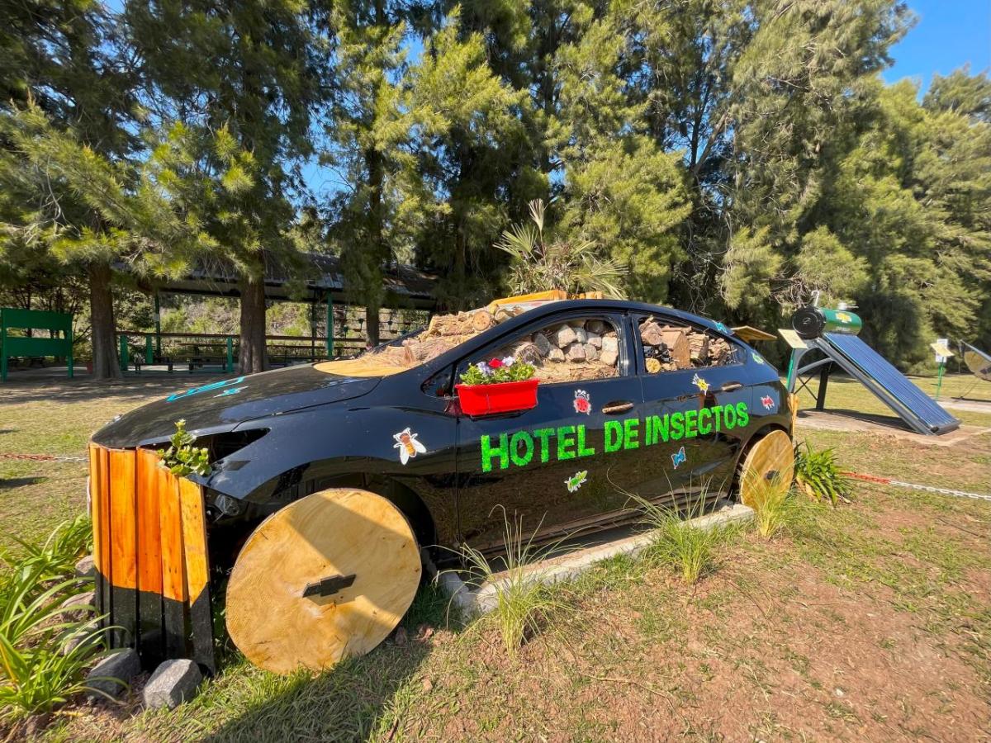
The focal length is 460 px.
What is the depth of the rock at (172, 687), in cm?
166.5
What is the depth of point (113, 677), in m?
1.670
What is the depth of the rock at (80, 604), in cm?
203.5
